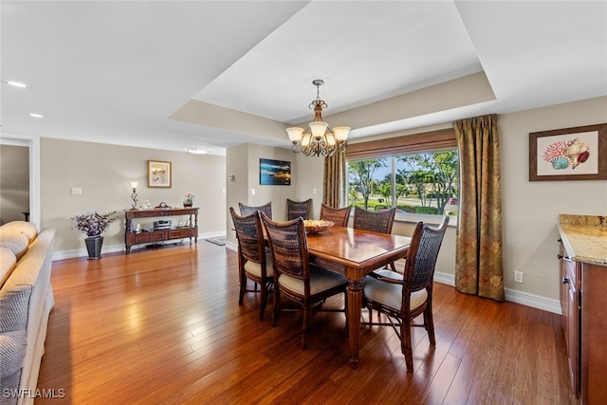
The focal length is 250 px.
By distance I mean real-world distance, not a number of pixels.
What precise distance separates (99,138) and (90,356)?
12.9 feet

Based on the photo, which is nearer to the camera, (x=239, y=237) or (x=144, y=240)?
(x=239, y=237)

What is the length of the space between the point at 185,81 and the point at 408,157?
3.05m

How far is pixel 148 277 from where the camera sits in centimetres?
345

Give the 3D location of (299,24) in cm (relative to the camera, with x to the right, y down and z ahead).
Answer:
(-3, -127, 178)

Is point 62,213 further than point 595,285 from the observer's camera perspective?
Yes

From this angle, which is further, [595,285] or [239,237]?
[239,237]

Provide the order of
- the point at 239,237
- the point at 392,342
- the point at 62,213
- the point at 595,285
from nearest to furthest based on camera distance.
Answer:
the point at 595,285 < the point at 392,342 < the point at 239,237 < the point at 62,213

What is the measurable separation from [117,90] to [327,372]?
2.86 metres

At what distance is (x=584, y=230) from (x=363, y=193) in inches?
102

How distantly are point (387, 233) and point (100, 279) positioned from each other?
149 inches

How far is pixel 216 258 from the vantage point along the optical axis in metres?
4.40

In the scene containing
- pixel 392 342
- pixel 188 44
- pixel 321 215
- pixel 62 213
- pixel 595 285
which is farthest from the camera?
pixel 62 213

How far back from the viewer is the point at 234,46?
1.56m

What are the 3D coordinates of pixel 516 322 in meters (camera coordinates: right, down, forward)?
(2.00, 1.12, 2.35)

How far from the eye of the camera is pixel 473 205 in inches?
115

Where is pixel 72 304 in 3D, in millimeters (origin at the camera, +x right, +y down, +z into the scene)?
(-2412, 1070, 2613)

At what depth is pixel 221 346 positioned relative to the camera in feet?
6.45

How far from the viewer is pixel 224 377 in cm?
164

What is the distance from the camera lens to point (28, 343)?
49.0 inches

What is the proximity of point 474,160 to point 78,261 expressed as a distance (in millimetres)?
6069

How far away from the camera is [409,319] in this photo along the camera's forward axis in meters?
1.72

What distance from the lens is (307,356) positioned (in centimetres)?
187
